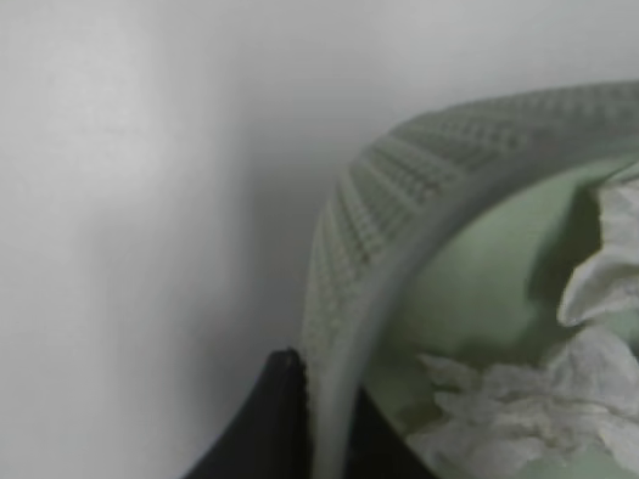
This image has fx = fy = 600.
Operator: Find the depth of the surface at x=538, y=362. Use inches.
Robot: Roughly 8.0 inches
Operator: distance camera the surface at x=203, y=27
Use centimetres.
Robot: Roughly 20.9 centimetres
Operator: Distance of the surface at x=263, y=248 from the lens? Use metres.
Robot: Roughly 0.231 metres
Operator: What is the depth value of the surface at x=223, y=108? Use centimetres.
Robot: Roughly 21.6 centimetres
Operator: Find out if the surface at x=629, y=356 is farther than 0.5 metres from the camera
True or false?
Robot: False
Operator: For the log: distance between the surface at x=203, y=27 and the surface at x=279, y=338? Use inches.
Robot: Roughly 4.8 inches
